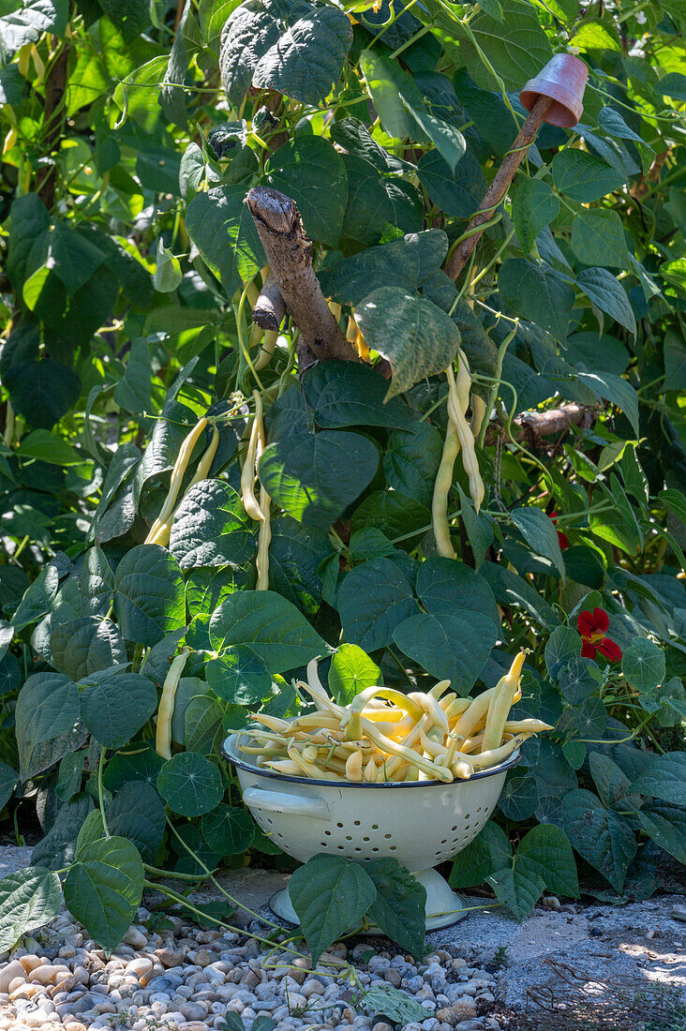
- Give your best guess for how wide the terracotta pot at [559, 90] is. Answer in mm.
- About 69 millimeters.
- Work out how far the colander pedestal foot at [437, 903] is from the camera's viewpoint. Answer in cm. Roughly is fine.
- Close to 129 centimeters.
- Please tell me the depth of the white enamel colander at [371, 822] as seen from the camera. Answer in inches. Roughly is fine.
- It's 47 inches away.
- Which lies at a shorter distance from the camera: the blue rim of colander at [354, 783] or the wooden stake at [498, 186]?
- It's the blue rim of colander.
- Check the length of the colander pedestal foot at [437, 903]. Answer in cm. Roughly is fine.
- Roughly 18 centimeters at its longest.
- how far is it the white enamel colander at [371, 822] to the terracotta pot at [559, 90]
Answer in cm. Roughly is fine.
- Approximately 69 centimeters.
